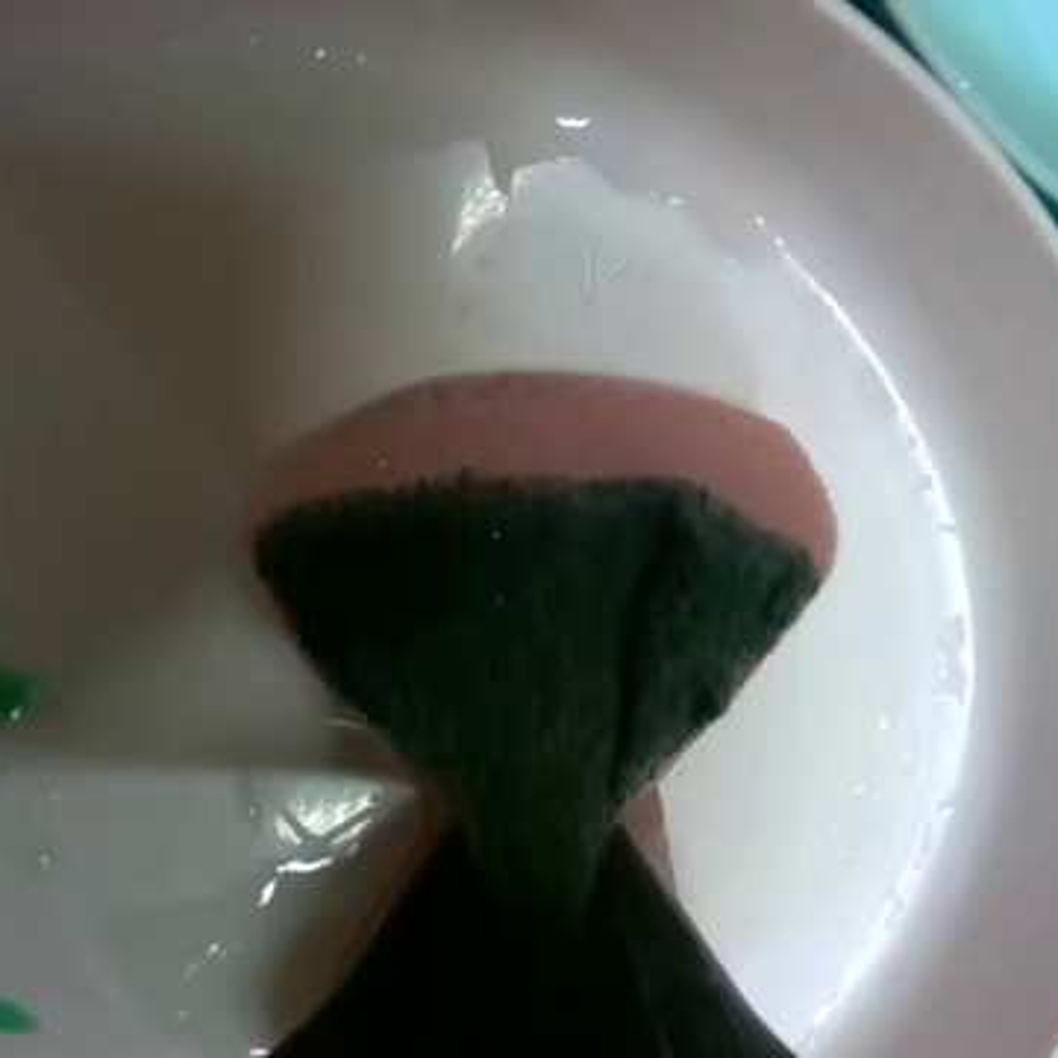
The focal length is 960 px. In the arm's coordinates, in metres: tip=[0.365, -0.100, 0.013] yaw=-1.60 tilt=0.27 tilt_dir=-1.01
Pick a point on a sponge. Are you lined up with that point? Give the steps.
Sponge: pixel (533, 648)
Going straight down, the gripper lands at: (501, 794)
Offset right in the picture ≈ -0.002 m
Offset up in the picture ≈ 0.028 m
Picture right, in the arm's axes = (cos(yaw), sin(yaw)) = (cos(-1.60), sin(-1.60)) = (-0.029, -1.000)
Picture up, in the arm's axes = (-sin(yaw), cos(yaw)) = (1.000, -0.029)
Move = offset right × picture right + offset up × picture up = -0.002 × (-0.029, -1.000) + 0.028 × (1.000, -0.029) = (0.028, 0.001) m
New position = tip + move = (0.365, -0.100) + (0.028, 0.001) = (0.393, -0.099) m
Length of the move = √(0.028² + 0.001²) = 0.028 m
Lined up (within 0.02 m)? 0.028 ≥ 0.02, so no
